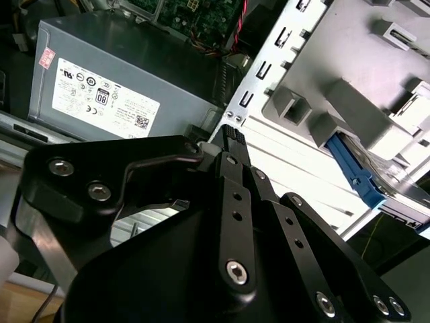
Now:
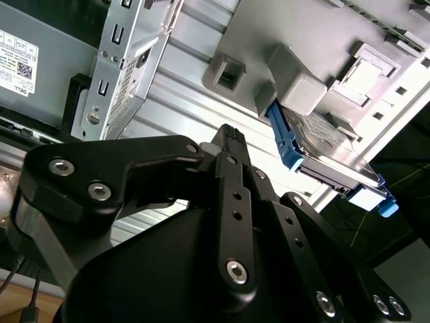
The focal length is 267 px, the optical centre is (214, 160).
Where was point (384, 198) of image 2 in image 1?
out of view
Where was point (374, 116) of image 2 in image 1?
[420, 143]
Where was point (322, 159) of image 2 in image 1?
[397, 197]
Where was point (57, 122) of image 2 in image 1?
hidden
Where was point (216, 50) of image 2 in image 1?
[278, 84]
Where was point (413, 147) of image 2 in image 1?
hidden
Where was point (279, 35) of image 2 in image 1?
[339, 72]
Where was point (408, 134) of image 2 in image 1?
hidden
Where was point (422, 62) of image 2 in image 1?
out of view
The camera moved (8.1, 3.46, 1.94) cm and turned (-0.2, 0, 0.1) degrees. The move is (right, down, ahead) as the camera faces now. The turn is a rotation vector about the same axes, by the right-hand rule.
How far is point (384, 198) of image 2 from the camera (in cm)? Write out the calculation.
Same point in image 1: out of view, so can't triangulate
Depth ≈ 23.9 cm
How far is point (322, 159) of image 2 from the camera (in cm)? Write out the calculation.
Same point in image 1: (397, 197)
Lens distortion: small
Corrected for the turn = (397, 197) rotated by (0.2, 0, -0.1) degrees = (397, 196)
Disparity in x = 397 − 322 = 75 px
Pixels from centre = 397 − 214 = 183 px
Depth = (focal length × move right − pixels from centre × move ahead) ÷ disparity = (267 × 8.1 − 183 × 1.94) ÷ 75 = (2162.7 − 355.02) ÷ 75 = 1807.68 ÷ 75 = 24.1 cm
